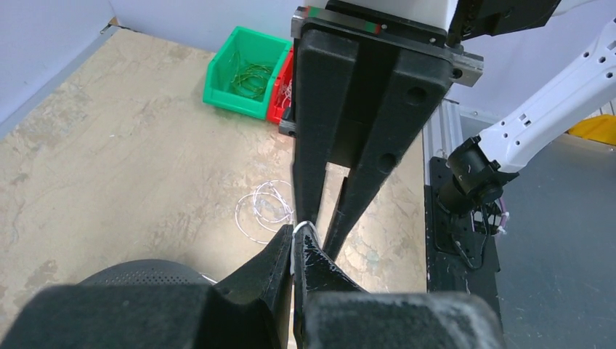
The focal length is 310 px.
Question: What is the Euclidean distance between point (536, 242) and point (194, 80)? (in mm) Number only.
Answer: 720

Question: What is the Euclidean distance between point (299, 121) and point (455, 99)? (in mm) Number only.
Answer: 708

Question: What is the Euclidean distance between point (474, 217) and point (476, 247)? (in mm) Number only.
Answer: 58

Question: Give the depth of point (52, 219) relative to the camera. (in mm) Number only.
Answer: 432

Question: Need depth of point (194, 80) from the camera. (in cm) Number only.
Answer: 63.8

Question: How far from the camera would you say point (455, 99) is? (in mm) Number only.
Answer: 732

